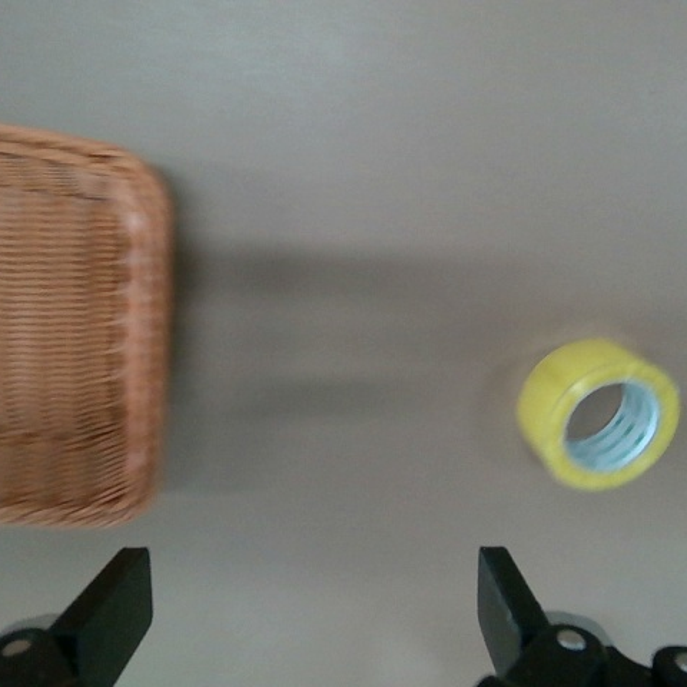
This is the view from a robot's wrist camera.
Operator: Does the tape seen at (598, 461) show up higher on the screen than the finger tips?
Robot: Yes.
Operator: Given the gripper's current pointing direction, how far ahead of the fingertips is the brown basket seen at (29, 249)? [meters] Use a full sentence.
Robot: The forward offset of the brown basket seen at (29, 249) from the gripper's fingertips along the gripper's axis is 0.20m.
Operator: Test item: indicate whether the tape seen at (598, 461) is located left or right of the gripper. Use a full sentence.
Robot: The side of the gripper that the tape seen at (598, 461) is on is the right.
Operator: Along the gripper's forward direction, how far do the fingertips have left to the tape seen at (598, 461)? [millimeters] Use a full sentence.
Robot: The along-axis distance from the fingertips to the tape seen at (598, 461) works out to 270mm.
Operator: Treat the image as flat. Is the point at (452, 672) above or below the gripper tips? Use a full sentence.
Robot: In the image, the point at (452, 672) is below the gripper tips.
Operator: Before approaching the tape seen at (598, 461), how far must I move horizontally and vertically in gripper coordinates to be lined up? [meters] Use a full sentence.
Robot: In the gripper's frame, pointing the fingers straight at the tape seen at (598, 461) calls for a shift of 0.21m right and 0.05m down.
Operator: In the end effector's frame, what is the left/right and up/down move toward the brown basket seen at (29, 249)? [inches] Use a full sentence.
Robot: Aligning the claw with the brown basket seen at (29, 249) in the gripper frame takes 8in left and 4in up.
